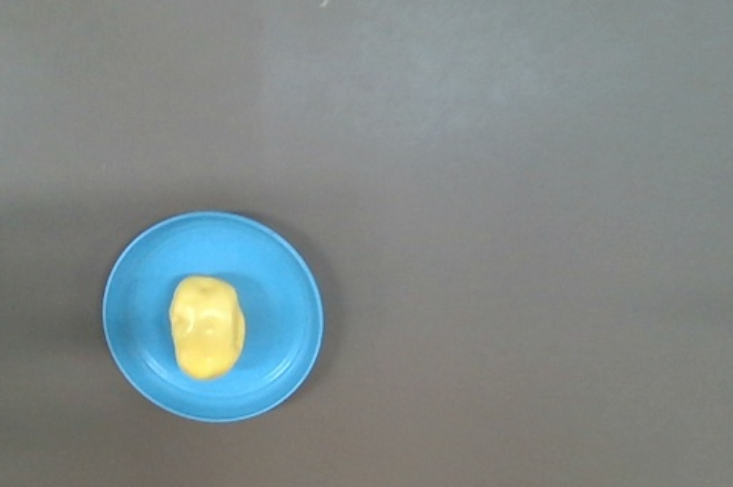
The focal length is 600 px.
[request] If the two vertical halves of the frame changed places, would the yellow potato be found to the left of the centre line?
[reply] no
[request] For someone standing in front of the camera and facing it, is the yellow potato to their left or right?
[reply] right
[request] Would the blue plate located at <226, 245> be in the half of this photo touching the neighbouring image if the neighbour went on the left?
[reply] yes
